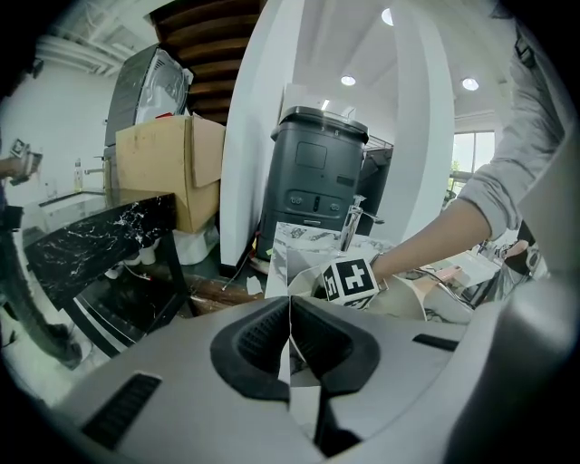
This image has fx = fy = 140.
Please tell me whether point 374,242 or point 220,293 is farther from the camera. Answer in a sentence.
Answer: Between point 374,242 and point 220,293, the greater distance from the camera belongs to point 220,293.
Could you figure out which of point 393,184 and point 206,256 is farther away? Answer in a sentence.
Answer: Of point 393,184 and point 206,256, the one farther from the camera is point 206,256.
distance from point 206,256 to point 393,184? (in m) Answer in a sentence.
Answer: The segment joining point 206,256 and point 393,184 has a length of 1.364m.
What's nearer the camera in this picture, point 255,111 or point 347,219? Answer in a sentence.
Answer: Checking point 255,111 against point 347,219, the one with less depth is point 347,219.
So how far away from us is point 279,178 in this picture? (in m) Answer in a sentence.
Answer: The distance between the lens and point 279,178 is 0.747m.
